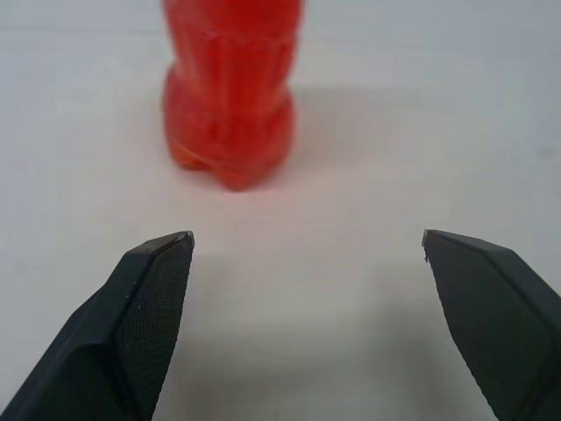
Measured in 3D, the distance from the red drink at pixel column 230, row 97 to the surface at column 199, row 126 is 2.2 centimetres.
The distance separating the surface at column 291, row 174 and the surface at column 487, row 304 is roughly 8.9 centimetres.
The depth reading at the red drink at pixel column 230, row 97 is 10.0 centimetres.
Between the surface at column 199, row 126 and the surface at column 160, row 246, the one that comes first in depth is the surface at column 160, row 246.
